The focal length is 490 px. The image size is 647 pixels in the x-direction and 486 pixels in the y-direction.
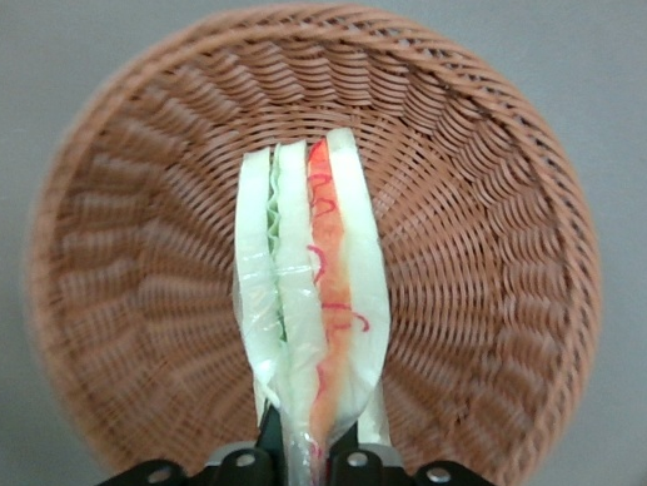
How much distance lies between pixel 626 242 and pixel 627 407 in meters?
0.106

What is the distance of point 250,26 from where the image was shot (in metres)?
0.229

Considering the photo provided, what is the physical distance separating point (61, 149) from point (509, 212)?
0.228m

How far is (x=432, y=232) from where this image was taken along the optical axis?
0.273 meters

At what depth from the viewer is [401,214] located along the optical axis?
0.274 m

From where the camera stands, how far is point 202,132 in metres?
0.276

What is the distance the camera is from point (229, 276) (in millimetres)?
290

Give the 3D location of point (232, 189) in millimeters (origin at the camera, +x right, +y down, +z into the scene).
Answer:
(-52, -30, 282)

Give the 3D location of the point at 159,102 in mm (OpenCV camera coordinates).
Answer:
(-81, -69, 249)

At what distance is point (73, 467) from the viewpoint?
333mm

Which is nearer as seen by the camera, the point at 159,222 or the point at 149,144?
the point at 149,144

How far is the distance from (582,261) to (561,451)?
148 millimetres

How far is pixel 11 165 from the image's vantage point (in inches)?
12.15

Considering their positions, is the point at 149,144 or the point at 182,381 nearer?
the point at 149,144

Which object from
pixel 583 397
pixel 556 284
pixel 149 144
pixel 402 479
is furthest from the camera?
pixel 583 397

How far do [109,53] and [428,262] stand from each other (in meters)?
0.221

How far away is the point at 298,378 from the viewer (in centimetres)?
13.1

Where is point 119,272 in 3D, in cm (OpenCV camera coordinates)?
(-11.9, 1.8, 29.0)

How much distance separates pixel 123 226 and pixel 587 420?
307 mm

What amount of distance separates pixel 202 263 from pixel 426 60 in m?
0.167

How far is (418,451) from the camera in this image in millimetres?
280

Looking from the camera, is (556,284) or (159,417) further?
(159,417)

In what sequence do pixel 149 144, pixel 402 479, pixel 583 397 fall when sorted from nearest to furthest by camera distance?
1. pixel 402 479
2. pixel 149 144
3. pixel 583 397
